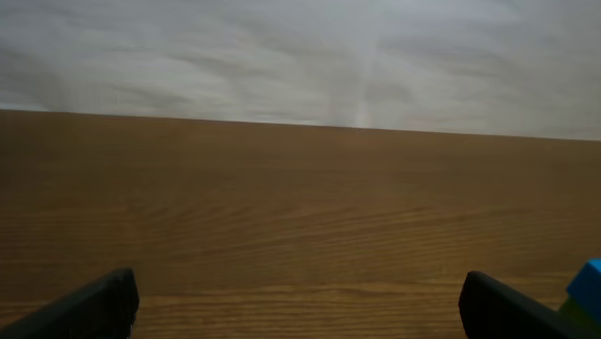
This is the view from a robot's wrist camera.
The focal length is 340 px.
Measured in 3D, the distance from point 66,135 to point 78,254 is 0.268 meters.
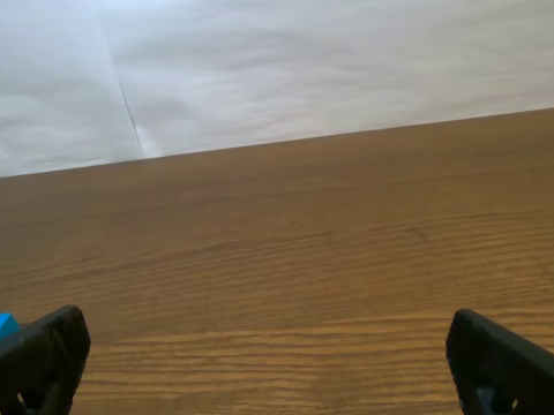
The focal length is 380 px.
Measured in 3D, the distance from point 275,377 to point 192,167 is 0.390 meters.
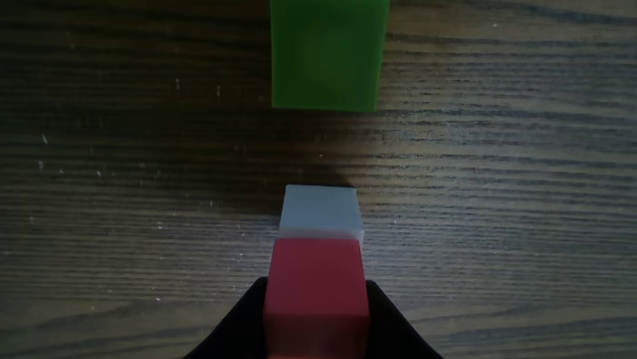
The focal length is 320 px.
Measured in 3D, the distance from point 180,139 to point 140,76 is 0.023 meters.
